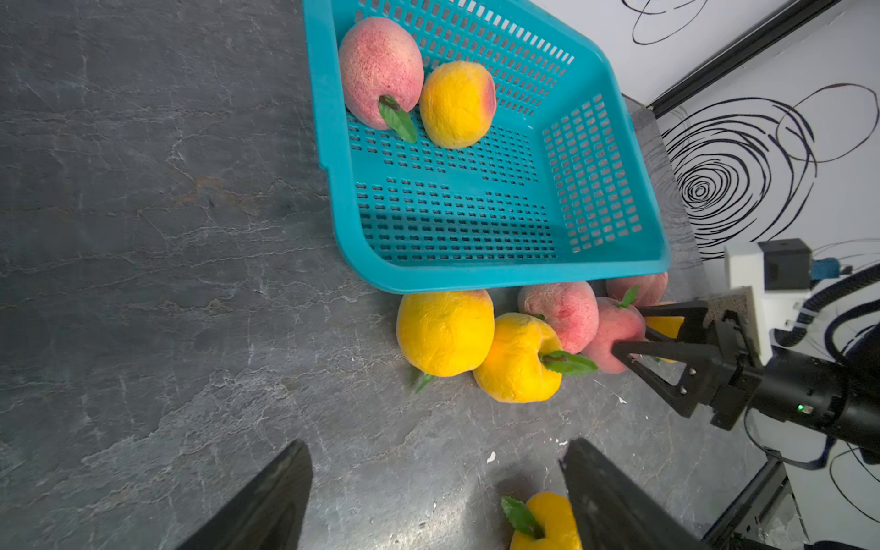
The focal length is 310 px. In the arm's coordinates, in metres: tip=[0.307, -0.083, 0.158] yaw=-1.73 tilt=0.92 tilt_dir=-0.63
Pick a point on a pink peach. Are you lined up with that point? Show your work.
Pink peach: at (621, 321)
Where the gripper would land if it went straight down: (327, 417)
Gap right in the picture: about 0.281 m
Gap up in the picture: about 0.081 m
Picture right, in the arm's axes = (cos(yaw), sin(yaw)) = (cos(-1.73), sin(-1.73)) = (-0.159, -0.987)
Picture up, in the arm's axes = (-sin(yaw), cos(yaw)) = (0.987, -0.159)
Move = gap right * picture right + gap up * picture up = 0.281 * (-0.159, -0.987) + 0.081 * (0.987, -0.159) = (0.035, -0.290) m
Goal = tip + move = (0.307, -0.083) + (0.035, -0.290) = (0.342, -0.373) m
Distance to move = sqrt(0.035^2 + (-0.290)^2) = 0.292 m
Lined up (within 0.02 m)? 0.292 >= 0.02, so no
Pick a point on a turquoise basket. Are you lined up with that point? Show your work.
Turquoise basket: at (533, 207)
Where the gripper would land if it went straight down: (327, 417)
Gap right in the picture: about 0.229 m
Gap up in the picture: about 0.223 m
Picture right, in the arm's axes = (cos(yaw), sin(yaw)) = (cos(-1.73), sin(-1.73)) = (-0.159, -0.987)
Picture up, in the arm's axes = (-sin(yaw), cos(yaw)) = (0.987, -0.159)
Move = gap right * picture right + gap up * picture up = 0.229 * (-0.159, -0.987) + 0.223 * (0.987, -0.159) = (0.184, -0.261) m
Goal = tip + move = (0.307, -0.083) + (0.184, -0.261) = (0.491, -0.344) m
Distance to move = sqrt(0.184^2 + (-0.261)^2) = 0.319 m
Lined up (within 0.02 m)? 0.319 >= 0.02, so no
